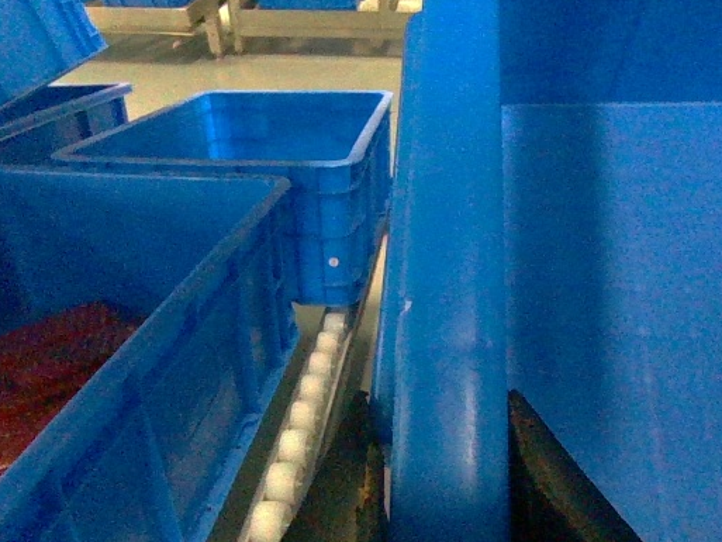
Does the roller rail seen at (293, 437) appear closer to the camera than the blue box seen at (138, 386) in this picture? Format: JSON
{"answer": false}
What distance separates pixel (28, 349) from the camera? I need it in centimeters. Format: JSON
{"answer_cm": 51}
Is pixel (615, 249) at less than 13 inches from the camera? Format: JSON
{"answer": true}
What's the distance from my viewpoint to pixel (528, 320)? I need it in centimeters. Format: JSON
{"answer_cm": 24}
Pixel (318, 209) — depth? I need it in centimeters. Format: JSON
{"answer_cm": 56}
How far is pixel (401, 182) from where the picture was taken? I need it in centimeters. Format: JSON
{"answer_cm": 10}
